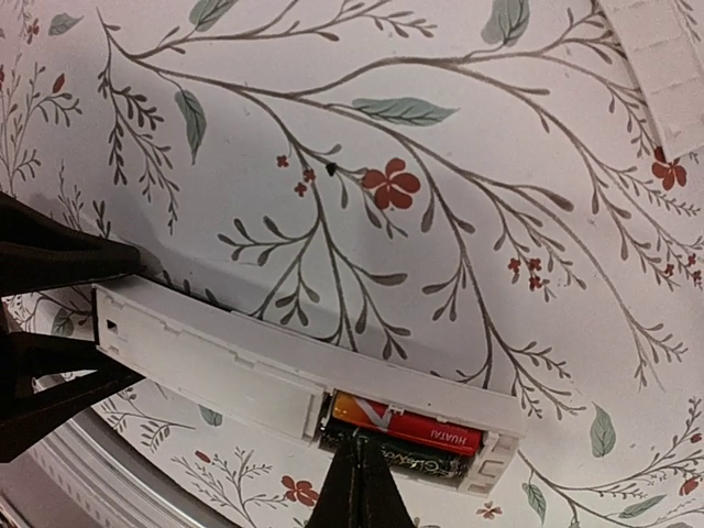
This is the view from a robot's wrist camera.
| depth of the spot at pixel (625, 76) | 8.1 cm |
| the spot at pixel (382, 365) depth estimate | 11.2 cm |
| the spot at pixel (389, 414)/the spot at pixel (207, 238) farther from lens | the spot at pixel (207, 238) |
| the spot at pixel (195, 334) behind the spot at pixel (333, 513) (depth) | 4.5 cm |
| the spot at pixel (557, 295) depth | 10.1 cm |
